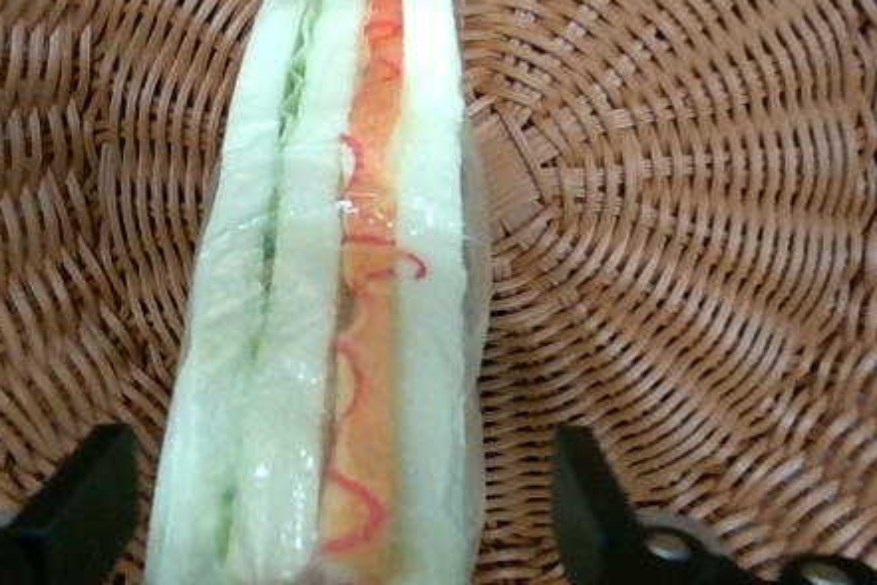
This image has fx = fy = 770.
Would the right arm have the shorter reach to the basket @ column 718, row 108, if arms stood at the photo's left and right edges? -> Yes
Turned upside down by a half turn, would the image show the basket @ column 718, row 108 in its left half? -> Yes
